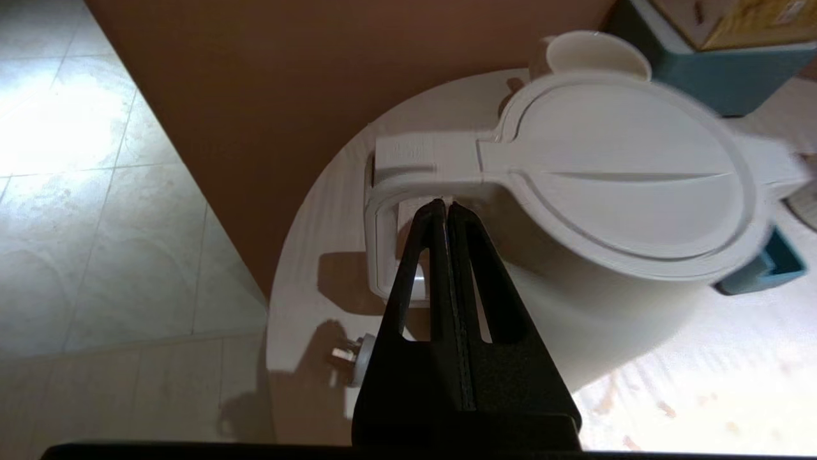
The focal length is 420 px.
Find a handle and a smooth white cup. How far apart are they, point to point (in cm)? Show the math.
Handle: at (424, 163), depth ≈ 17.8 cm
Smooth white cup: at (579, 50), depth ≈ 41.3 cm
Difference in the image plane ≈ 22.4 cm
Depth difference = 41.3 - 17.8 = 23.5 cm
Total distance = sqrt(difference in the image plane^2 + depth difference^2) = sqrt(22.4^2 + 23.5^2) = 32.5 cm
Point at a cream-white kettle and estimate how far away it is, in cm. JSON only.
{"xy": [620, 192], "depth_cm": 17.6}
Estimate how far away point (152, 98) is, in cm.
51.8
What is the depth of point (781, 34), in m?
0.416
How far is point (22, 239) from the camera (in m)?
1.234
